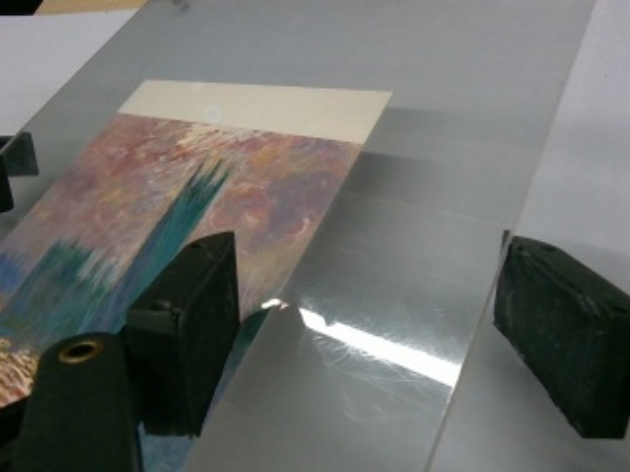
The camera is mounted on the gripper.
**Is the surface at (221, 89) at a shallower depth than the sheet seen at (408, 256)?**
No.

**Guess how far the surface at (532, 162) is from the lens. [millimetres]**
129

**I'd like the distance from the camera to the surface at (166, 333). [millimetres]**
66

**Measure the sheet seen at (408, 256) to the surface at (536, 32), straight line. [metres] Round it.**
0.10

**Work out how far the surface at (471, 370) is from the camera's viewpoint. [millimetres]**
95

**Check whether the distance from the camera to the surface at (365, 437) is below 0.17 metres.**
Yes.

